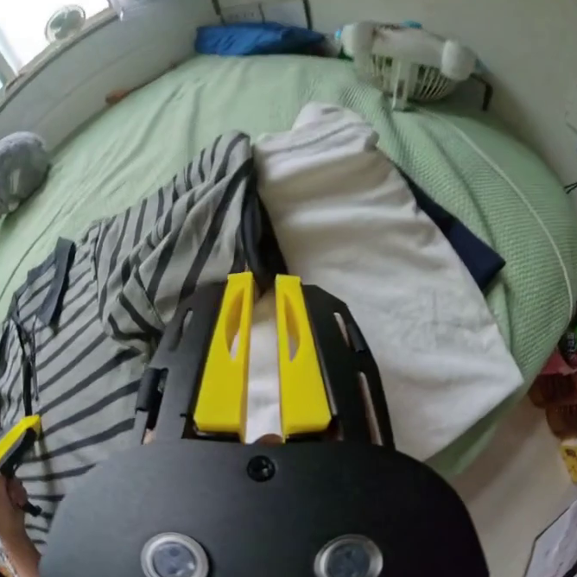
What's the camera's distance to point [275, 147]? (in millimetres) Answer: It's 240 mm away.
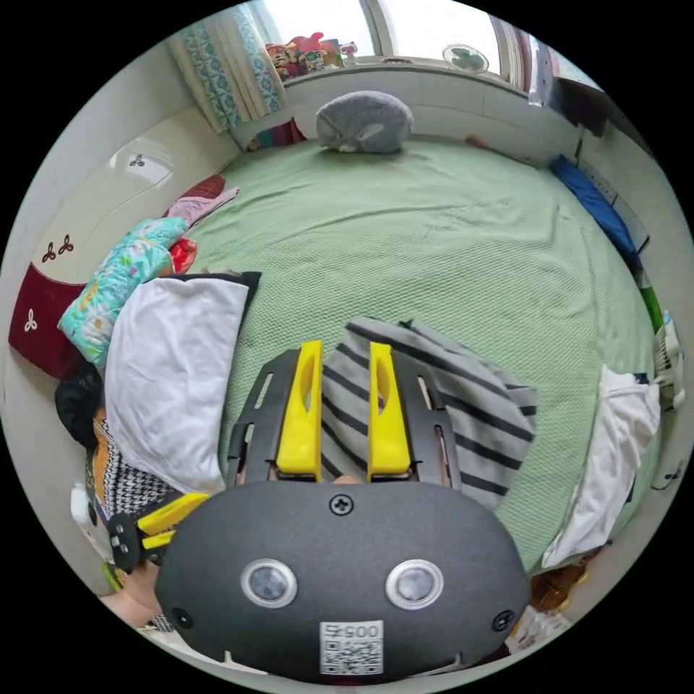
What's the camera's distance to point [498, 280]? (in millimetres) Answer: It's 317 mm away.
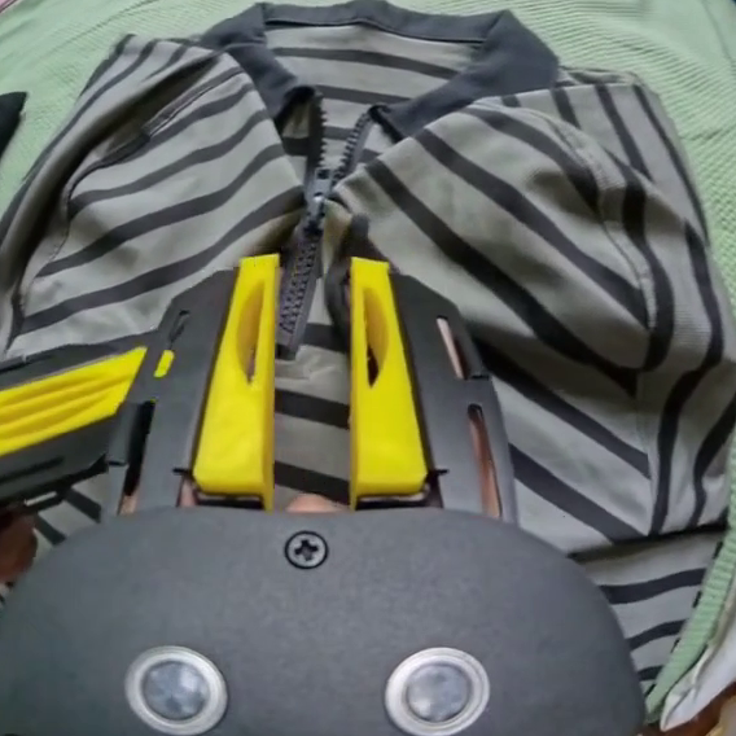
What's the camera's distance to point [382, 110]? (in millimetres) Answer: It's 196 mm away.
